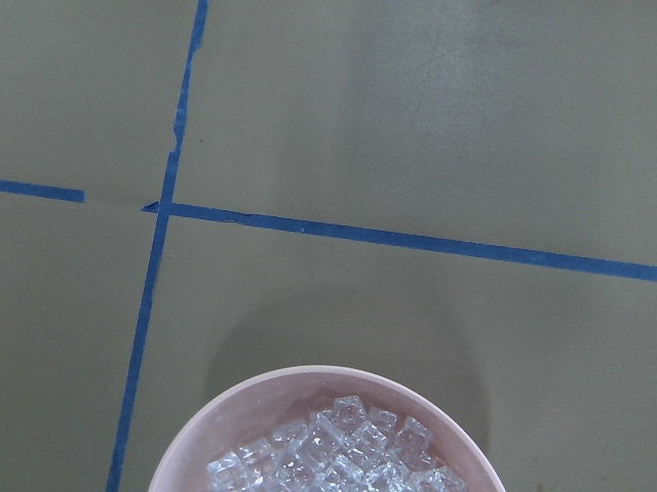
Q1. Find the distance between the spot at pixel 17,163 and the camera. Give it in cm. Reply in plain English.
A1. Measured from the camera, the spot at pixel 17,163 is 40.4 centimeters away.

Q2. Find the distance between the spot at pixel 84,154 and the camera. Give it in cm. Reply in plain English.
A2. Measured from the camera, the spot at pixel 84,154 is 39.5 centimeters away.

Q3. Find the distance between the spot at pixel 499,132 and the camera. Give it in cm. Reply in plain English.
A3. Measured from the camera, the spot at pixel 499,132 is 34.5 centimeters away.

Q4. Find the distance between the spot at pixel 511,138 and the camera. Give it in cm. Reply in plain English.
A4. Measured from the camera, the spot at pixel 511,138 is 34.3 centimeters away.

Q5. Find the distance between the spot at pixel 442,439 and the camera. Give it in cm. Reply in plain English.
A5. Measured from the camera, the spot at pixel 442,439 is 28.3 centimeters away.

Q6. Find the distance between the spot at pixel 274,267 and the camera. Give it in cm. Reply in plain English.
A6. Measured from the camera, the spot at pixel 274,267 is 36.0 centimeters away.

